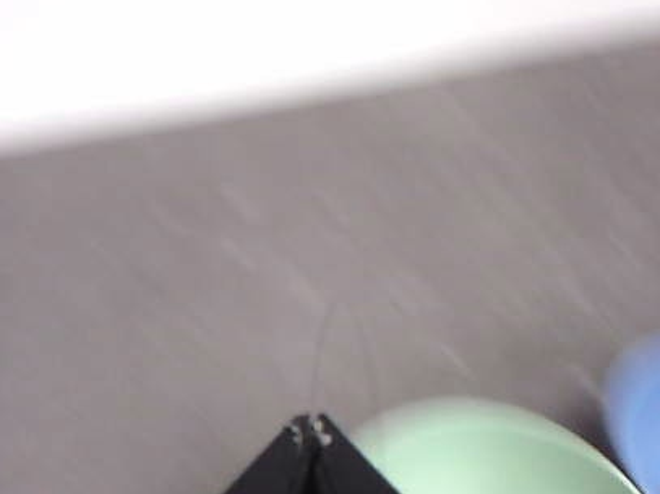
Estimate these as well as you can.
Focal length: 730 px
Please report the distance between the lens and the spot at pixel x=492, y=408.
18.5 in
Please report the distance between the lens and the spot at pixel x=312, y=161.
28.9 in
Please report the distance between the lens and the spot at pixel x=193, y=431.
18.2 in
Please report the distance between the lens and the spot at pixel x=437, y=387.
19.1 in
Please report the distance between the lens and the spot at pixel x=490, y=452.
14.7 in
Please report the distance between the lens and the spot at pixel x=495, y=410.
18.4 in
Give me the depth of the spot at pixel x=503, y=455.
14.6 in
